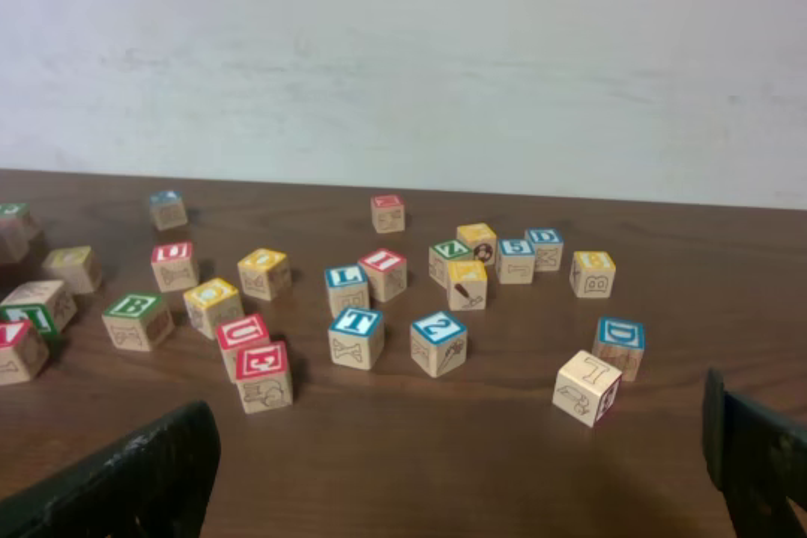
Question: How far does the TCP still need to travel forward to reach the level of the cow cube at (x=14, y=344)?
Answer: 7.4in

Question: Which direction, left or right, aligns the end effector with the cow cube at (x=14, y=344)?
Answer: left

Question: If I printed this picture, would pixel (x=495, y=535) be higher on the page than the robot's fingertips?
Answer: no

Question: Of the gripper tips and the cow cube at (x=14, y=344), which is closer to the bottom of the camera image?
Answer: the gripper tips

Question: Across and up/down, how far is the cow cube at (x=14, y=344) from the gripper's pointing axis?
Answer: left 11.3in, then down 4.0in

